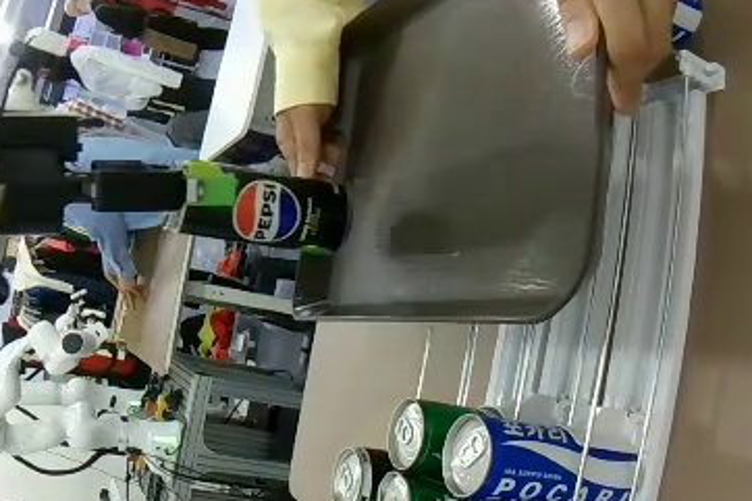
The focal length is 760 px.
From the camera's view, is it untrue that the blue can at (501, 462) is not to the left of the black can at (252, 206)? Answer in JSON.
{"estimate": "no"}
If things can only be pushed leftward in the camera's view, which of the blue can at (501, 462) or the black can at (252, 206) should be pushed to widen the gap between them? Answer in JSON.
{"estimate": "the black can"}
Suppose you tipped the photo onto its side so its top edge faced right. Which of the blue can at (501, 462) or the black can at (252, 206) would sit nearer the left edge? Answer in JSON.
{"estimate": "the blue can"}
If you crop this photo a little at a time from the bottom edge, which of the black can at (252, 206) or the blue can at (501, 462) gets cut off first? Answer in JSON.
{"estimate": "the blue can"}
